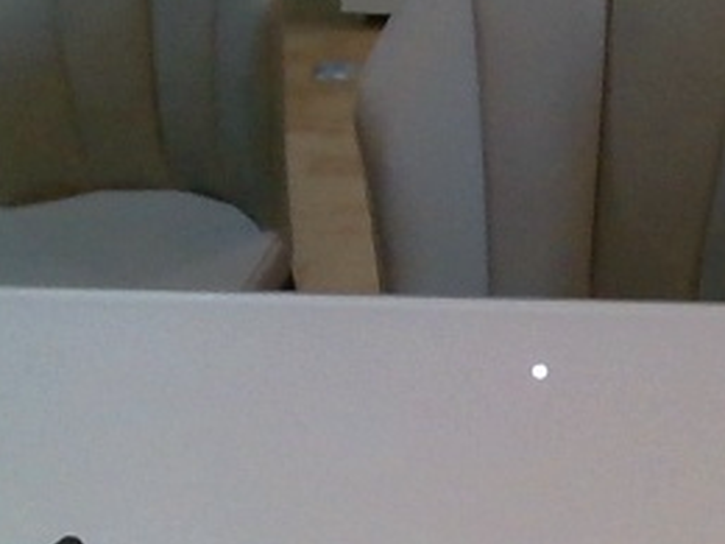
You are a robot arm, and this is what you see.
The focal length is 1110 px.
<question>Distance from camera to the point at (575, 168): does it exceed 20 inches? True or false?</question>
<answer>True</answer>
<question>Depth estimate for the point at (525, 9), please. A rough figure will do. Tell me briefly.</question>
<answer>About 41 inches.</answer>
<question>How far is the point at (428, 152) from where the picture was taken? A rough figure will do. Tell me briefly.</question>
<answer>The camera is 42 inches from the point at (428, 152).</answer>
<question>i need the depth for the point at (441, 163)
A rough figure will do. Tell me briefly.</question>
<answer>The camera is 42 inches from the point at (441, 163).</answer>
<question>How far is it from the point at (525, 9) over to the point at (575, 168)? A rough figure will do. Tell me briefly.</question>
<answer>It comes to 6 inches.</answer>
